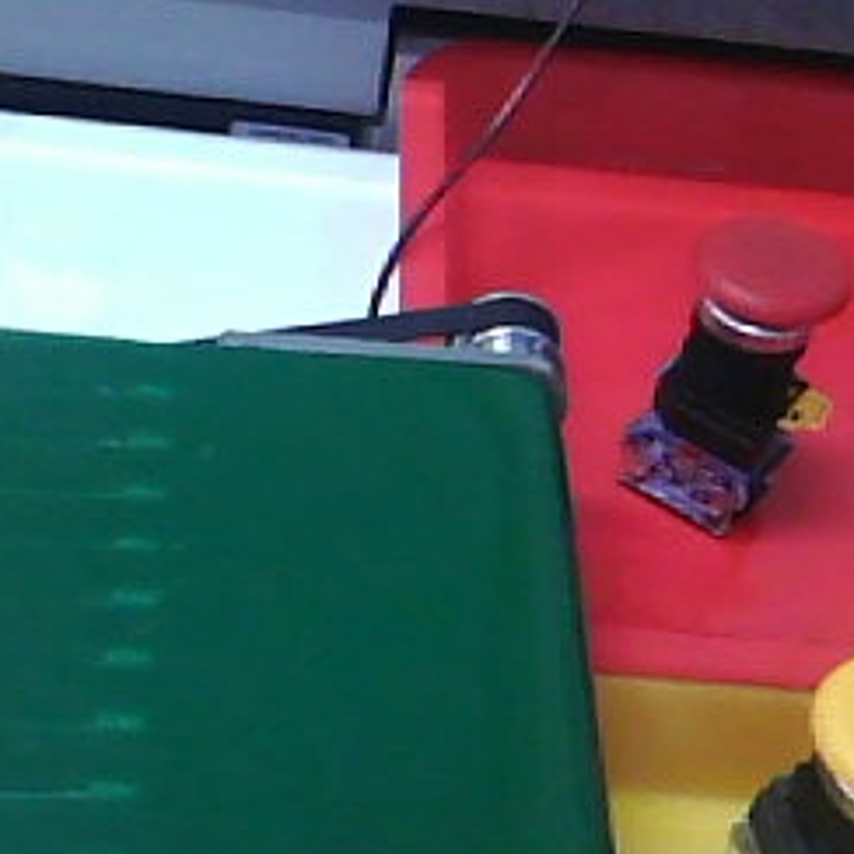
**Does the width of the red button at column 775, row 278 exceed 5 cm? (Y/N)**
N

